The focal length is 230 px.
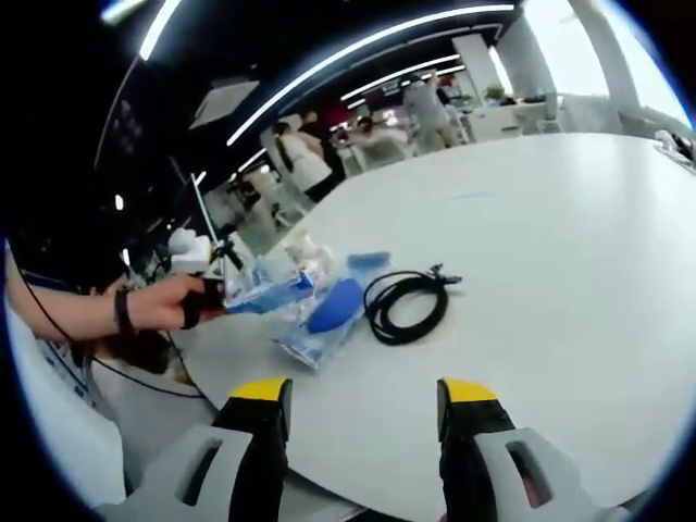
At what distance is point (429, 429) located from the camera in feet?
0.539

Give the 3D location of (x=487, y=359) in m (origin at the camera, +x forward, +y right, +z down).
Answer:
(0.189, 0.128, 0.087)

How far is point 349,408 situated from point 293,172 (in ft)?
7.275

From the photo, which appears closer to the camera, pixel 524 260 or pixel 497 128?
pixel 524 260

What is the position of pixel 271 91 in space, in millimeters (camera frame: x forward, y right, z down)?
(2866, -1493, -3097)

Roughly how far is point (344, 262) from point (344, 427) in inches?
12.81

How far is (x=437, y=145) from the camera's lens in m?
2.419

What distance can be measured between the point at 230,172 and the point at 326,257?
482.0 cm

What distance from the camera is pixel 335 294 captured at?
14.66 inches

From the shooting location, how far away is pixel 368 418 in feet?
0.652

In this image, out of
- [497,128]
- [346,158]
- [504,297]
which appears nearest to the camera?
[504,297]

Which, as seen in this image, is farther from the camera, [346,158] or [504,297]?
[346,158]

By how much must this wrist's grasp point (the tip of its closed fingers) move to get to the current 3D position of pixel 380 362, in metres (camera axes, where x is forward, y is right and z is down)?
(0.121, 0.014, 0.049)

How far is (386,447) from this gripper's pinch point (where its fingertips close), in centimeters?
11.4

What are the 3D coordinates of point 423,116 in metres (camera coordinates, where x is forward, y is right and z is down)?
(2.203, 0.775, -1.830)

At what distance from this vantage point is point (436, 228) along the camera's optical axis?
413mm

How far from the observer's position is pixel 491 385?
167 millimetres

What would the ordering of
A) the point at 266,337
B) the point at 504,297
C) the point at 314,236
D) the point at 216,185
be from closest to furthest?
the point at 504,297
the point at 266,337
the point at 314,236
the point at 216,185

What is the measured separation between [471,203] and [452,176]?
0.216m

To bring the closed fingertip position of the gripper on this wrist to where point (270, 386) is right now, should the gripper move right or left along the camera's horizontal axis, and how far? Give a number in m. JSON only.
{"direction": "left", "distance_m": 0.051}

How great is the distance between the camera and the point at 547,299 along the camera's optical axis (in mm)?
196

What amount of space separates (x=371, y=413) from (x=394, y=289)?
0.552 ft

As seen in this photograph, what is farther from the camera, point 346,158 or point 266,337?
point 346,158

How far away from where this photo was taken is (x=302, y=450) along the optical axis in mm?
189

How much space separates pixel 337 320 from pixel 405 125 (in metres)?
3.138

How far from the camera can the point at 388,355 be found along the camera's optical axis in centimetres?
25.2

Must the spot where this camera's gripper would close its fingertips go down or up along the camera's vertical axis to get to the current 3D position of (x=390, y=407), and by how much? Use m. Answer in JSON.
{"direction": "down", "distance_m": 0.079}
